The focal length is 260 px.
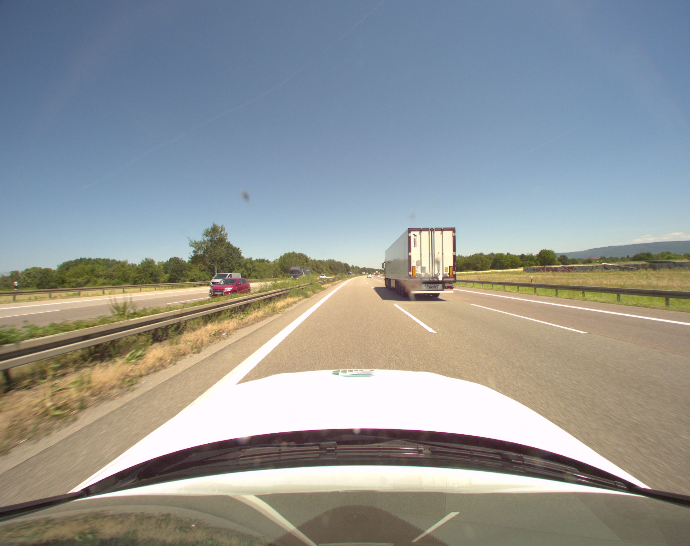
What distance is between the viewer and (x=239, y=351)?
16.9ft

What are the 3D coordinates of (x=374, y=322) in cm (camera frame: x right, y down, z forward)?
(76, 155, 788)

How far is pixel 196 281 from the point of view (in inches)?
1601

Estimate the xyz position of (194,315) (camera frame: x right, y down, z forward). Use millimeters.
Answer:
(-4112, 1149, 6824)

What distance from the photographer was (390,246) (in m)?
22.9

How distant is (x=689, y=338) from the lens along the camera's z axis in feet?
19.1

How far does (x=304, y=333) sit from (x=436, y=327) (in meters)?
3.61

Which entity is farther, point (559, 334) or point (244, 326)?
point (244, 326)

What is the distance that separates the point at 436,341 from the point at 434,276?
7880 mm

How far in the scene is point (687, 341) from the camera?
18.2ft

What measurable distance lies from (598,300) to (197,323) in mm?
18738

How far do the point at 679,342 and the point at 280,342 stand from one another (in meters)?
8.65

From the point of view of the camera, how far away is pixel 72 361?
13.7 feet

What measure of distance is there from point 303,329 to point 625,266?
78863 mm

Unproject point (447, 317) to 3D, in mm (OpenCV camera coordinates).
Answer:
(3375, 1571, 8923)

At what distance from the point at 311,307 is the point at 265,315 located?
8.49ft

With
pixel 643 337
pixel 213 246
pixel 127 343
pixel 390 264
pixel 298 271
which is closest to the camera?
pixel 127 343

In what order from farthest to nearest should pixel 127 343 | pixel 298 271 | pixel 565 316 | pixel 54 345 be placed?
1. pixel 298 271
2. pixel 565 316
3. pixel 127 343
4. pixel 54 345

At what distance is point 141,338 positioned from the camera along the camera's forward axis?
508 centimetres

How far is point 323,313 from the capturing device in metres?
10.1

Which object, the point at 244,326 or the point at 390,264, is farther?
the point at 390,264

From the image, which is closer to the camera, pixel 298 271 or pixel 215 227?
pixel 215 227

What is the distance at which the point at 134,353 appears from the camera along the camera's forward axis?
4911 millimetres
